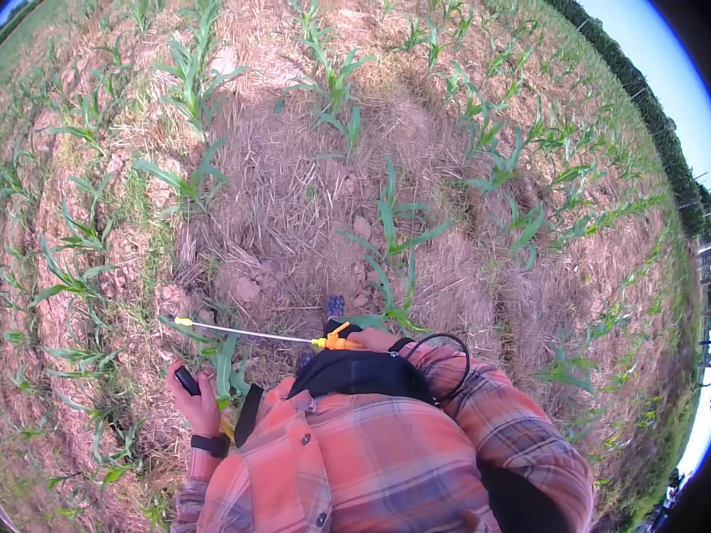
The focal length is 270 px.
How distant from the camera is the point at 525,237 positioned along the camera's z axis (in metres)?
1.235

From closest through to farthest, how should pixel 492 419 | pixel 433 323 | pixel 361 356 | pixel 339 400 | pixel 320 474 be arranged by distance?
pixel 320 474 < pixel 492 419 < pixel 339 400 < pixel 361 356 < pixel 433 323

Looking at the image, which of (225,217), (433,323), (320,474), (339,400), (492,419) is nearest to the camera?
(320,474)

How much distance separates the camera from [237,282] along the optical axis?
105.6 cm

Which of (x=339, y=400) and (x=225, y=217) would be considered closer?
(x=339, y=400)

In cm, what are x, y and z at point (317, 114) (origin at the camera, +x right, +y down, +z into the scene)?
(-18.7, -82.0, 129.4)

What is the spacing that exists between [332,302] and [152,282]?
0.862 m

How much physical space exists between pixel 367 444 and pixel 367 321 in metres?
0.825

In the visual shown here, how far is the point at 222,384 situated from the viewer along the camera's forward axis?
0.728 meters

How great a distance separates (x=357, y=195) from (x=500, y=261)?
857 mm

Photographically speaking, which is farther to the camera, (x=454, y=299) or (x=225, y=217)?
(x=454, y=299)

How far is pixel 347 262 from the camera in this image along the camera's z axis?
1.277 m

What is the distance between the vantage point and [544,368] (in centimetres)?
128.2

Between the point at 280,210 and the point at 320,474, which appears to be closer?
the point at 320,474

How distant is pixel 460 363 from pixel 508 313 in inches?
43.06

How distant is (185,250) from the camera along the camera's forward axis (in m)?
1.037

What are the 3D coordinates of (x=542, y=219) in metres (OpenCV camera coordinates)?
(1.024, -0.259, 1.220)

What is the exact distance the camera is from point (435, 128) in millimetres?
1479

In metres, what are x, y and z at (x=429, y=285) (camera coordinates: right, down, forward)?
(0.369, 0.090, 1.318)

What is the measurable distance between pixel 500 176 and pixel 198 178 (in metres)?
1.448

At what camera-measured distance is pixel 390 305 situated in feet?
3.606

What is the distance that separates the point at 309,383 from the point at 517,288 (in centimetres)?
147.8

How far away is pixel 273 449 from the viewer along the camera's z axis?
212 mm
